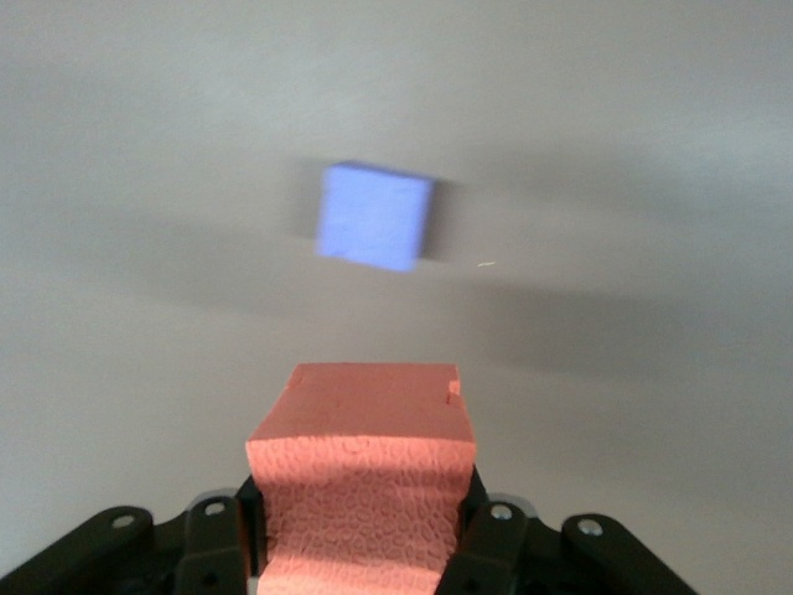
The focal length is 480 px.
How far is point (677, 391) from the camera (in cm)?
37.8
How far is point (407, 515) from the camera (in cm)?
11.9
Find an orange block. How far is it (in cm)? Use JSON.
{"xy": [362, 471], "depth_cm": 11.8}
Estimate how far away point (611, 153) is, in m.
0.329
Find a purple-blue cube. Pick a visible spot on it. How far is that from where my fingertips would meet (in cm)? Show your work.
Where the fingertips would meet: at (370, 484), depth ≈ 16.4 cm
Purple-blue cube: at (376, 218), depth ≈ 30.7 cm
Forward = object depth - fingertip depth = 30.7 - 16.4 = 14.3 cm
Right of the fingertips ≈ -0.5 cm
Down from the fingertips ≈ -11.6 cm
Total distance = √(forward² + right² + down²) = √(14.3² + (-0.5)² + (-11.6)²) = 18.4 cm
